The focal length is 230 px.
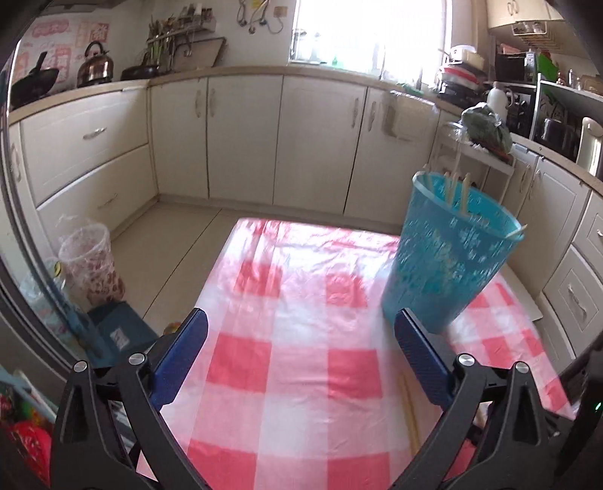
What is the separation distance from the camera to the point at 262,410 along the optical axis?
0.156 metres

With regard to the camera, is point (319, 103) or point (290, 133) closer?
point (319, 103)

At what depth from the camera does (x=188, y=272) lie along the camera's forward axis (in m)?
0.856

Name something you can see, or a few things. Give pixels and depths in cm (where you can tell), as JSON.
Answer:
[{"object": "chopstick", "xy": [410, 414], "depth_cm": 15.5}, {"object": "lined waste bin", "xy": [90, 264]}, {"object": "bucket", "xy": [449, 256], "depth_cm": 16.1}]

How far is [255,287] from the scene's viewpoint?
0.268m

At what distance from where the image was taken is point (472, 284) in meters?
0.163

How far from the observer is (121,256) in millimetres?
852

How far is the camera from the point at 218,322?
220mm

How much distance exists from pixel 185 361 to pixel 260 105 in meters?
1.069

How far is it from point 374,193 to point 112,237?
1.358 meters

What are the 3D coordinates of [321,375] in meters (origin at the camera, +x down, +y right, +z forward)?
(0.121, 0.020, 0.191)

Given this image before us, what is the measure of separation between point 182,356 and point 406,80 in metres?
1.801

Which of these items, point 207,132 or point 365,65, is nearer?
point 207,132

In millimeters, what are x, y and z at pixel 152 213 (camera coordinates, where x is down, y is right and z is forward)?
(-186, -867, 1153)

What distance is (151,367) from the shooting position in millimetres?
62

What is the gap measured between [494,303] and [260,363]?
36.5 centimetres

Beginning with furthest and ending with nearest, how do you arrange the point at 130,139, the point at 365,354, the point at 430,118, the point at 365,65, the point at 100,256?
the point at 365,65 > the point at 130,139 > the point at 430,118 > the point at 100,256 > the point at 365,354

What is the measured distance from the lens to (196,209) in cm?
123.5
